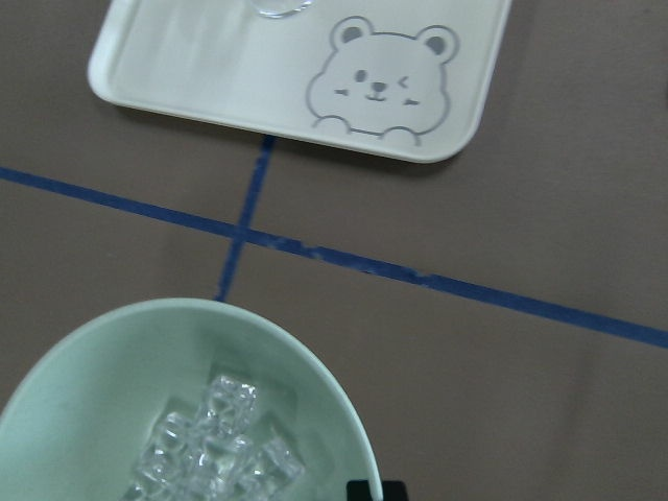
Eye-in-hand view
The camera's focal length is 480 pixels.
Q: Out of the point at column 227, row 310 and the point at column 499, row 365, which one is the farther away?
A: The point at column 499, row 365.
Q: If I'm looking through this camera, how far away is the point at column 425, row 37 in cm? Roughly is fine. Don't use digits.
A: Thirty-four centimetres.
Q: Tell me how far into the scene the point at column 459, row 297 sits, measured from the camera. Report lengths in cm. Roughly is fine. Don't use digits.
A: Thirty-one centimetres.
Q: How far away does the point at column 649, row 72 sit from the point where this was shot in cm? Roughly is fine. Don't use digits.
A: Thirty-one centimetres.
Q: Report the depth value at the point at column 434, row 356. Report lengths in cm. Roughly is fine. Don't use digits.
A: Thirty-one centimetres.
Q: What's the depth of the point at column 385, row 404 in this frame in cm? Roughly is fine. Don't use digits.
A: Thirty-one centimetres.
Q: Distance of the point at column 385, row 404 relative to the point at column 649, row 72 in cm? Roughly is fine. Don't use digits.
A: Twenty-seven centimetres.
